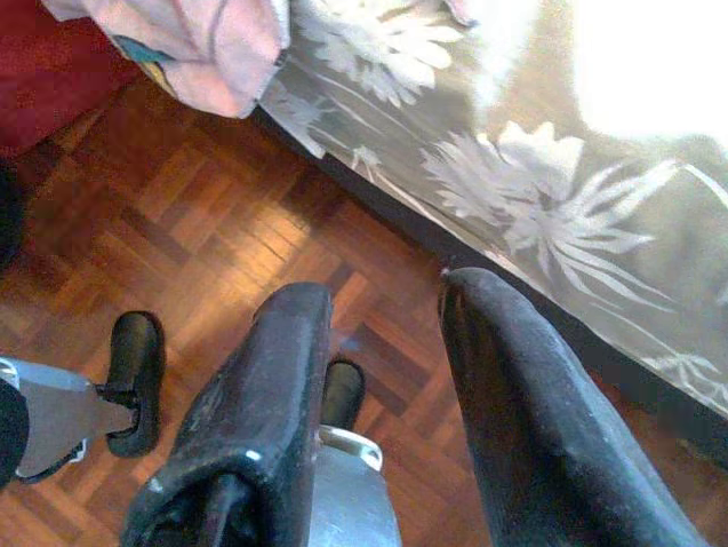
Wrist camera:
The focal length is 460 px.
Q: camera to the spot at pixel (374, 386) distance pls
In inches, please.
A: roughly 26.3 in
Q: Can you tell how far the spot at pixel (37, 469) is from the camera in inches?
A: roughly 15.1 in
Q: Is the spot at pixel (380, 349) or the spot at pixel (317, 84) the nearer one?
A: the spot at pixel (317, 84)
Q: Any idea how far the spot at pixel (37, 469) is from the spot at pixel (317, 84) in inches?
A: roughly 15.6 in
Q: Please compute the straight-line distance between the spot at pixel (423, 512) and the spot at pixel (372, 25). In inches, please.
A: roughly 24.8 in
Q: Please report the distance between the lens and the spot at pixel (372, 25). In inches, please.
A: roughly 10.8 in
Q: What is the distance between the camera and the spot at pixel (384, 324) in inches?
A: roughly 26.5 in
